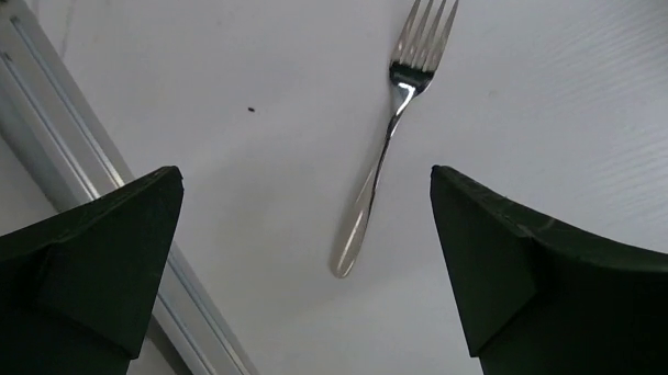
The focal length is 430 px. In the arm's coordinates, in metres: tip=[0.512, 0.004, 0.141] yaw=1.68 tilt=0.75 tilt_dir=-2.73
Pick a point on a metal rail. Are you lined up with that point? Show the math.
Metal rail: pixel (42, 123)
Going straight down, the gripper lands at: (364, 120)
Gap right in the image: about -0.268 m
Gap up in the image: about -0.013 m
Image right, in the arm's axes = (cos(yaw), sin(yaw)) = (cos(1.68), sin(1.68)) = (-0.109, 0.994)
Image up, in the arm's axes = (-sin(yaw), cos(yaw)) = (-0.994, -0.109)
Move = gap right * image right + gap up * image up = -0.268 * (-0.109, 0.994) + (-0.013) * (-0.994, -0.109) = (0.042, -0.265) m
Goal = tip + move = (0.512, 0.004) + (0.042, -0.265) = (0.554, -0.261) m
Length of the move = sqrt(0.042^2 + (-0.265)^2) = 0.268 m
Lined up (within 0.02 m)? 0.268 >= 0.02, so no
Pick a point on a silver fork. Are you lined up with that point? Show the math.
Silver fork: pixel (396, 123)
Going straight down, the gripper lands at: (364, 120)
Gap right in the image: about 0.019 m
Gap up in the image: about -0.001 m
Image right, in the arm's axes = (cos(yaw), sin(yaw)) = (cos(1.68), sin(1.68)) = (-0.109, 0.994)
Image up, in the arm's axes = (-sin(yaw), cos(yaw)) = (-0.994, -0.109)
Move = gap right * image right + gap up * image up = 0.019 * (-0.109, 0.994) + (-0.001) * (-0.994, -0.109) = (-0.001, 0.019) m
Goal = tip + move = (0.512, 0.004) + (-0.001, 0.019) = (0.511, 0.023) m
Length of the move = sqrt((-0.001)^2 + 0.019^2) = 0.019 m
Lined up (within 0.02 m)? 0.019 < 0.02, so yes
